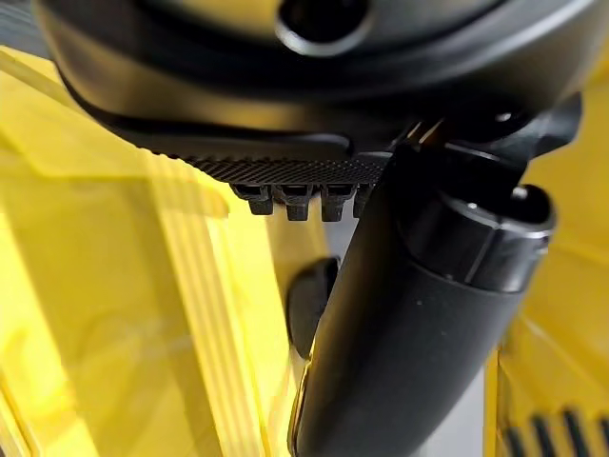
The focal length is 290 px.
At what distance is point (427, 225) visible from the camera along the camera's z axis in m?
0.048

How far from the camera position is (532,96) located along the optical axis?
45 millimetres

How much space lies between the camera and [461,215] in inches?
1.77

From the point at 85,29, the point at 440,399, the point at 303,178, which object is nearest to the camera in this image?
the point at 85,29

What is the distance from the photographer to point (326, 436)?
77 millimetres

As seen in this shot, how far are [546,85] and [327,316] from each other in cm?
6.1

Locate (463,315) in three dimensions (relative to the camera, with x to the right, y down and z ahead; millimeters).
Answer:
(26, 14, 53)

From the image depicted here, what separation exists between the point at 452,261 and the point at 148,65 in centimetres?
5.8

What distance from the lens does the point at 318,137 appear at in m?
0.055

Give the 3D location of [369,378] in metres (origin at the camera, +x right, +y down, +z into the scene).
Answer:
(0.011, 0.031, 0.063)

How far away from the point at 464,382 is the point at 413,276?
1.22 inches

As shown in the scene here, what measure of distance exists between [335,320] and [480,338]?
30 mm

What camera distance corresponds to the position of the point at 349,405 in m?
0.069

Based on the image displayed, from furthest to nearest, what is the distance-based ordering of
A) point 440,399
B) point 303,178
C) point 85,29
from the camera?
point 303,178
point 440,399
point 85,29

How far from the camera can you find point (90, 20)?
1.58 inches

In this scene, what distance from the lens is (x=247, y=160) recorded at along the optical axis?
0.071m

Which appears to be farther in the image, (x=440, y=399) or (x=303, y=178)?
(x=303, y=178)

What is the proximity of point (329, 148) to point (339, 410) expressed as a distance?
2.45 inches

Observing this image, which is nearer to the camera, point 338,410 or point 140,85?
point 140,85

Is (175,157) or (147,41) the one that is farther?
(175,157)

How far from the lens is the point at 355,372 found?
64mm

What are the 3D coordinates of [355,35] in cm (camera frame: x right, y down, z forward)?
(0.5, -2.7, 3.9)

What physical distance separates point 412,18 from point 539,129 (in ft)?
0.101
